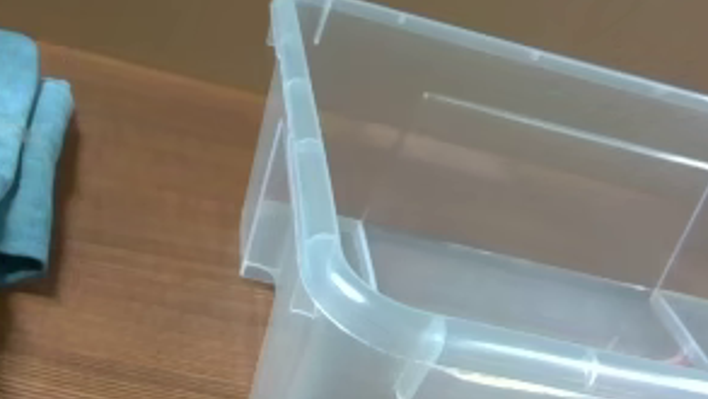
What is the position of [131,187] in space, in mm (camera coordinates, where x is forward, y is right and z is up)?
(456, -134, 7)

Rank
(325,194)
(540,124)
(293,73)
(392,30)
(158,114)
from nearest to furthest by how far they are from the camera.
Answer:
1. (325,194)
2. (293,73)
3. (392,30)
4. (540,124)
5. (158,114)

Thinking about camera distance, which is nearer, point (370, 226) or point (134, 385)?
point (134, 385)

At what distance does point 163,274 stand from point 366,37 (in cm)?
16.9

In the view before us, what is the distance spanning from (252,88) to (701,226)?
12.93 inches

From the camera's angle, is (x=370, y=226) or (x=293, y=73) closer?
(x=293, y=73)

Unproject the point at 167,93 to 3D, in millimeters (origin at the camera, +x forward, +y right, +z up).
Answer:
(575, -141, 80)

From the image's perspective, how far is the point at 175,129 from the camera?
1.743ft

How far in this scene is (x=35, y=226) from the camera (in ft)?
1.17

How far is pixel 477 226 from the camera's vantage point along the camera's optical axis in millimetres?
508

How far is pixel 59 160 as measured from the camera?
45.2cm

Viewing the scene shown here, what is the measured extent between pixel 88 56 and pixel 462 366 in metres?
0.47

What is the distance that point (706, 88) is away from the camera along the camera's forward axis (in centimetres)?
66.8

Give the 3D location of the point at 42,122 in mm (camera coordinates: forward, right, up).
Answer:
(422, -176, 44)

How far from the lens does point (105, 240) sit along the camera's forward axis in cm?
40.5

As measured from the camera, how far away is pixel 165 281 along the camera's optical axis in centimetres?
39.4

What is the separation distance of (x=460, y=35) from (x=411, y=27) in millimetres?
29

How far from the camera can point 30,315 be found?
1.116 feet

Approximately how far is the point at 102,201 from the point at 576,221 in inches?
11.46

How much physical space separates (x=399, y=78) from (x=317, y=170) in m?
0.20

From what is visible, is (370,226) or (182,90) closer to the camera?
(370,226)

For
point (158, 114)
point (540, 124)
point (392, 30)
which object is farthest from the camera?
point (158, 114)

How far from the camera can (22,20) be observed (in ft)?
1.87
